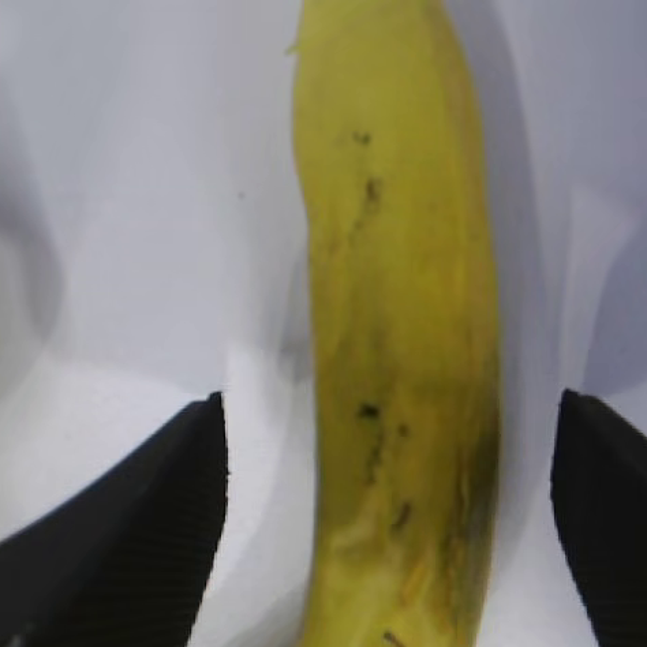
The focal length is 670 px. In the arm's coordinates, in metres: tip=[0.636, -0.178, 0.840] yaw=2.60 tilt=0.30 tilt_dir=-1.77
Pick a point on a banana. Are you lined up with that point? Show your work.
Banana: at (399, 343)
Going straight down, the gripper lands at: (388, 442)
Error right in the picture ≈ 0.003 m
Error up in the picture ≈ 0.020 m
Picture right, in the arm's axes = (cos(yaw), sin(yaw)) = (cos(2.60), sin(2.60)) = (-0.857, 0.516)
Picture up, in the arm's axes = (-sin(yaw), cos(yaw)) = (-0.516, -0.857)
Move = error right * picture right + error up * picture up = 0.003 * (-0.857, 0.516) + 0.020 * (-0.516, -0.857) = (-0.013, -0.016) m
New position = tip + move = (0.636, -0.178) + (-0.013, -0.016) = (0.623, -0.194) m
Distance to move = sqrt((-0.013)^2 + (-0.016)^2) = 0.021 m
Lined up (within 0.02 m)? 0.021 >= 0.02, so no
